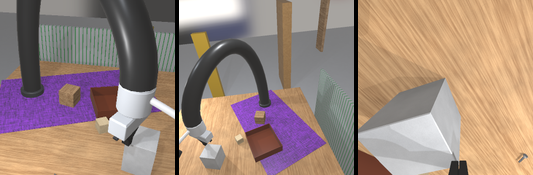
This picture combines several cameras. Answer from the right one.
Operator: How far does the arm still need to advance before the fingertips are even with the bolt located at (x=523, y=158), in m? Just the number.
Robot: 0.094
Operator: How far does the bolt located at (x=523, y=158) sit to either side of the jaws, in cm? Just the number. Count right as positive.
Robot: 12.7
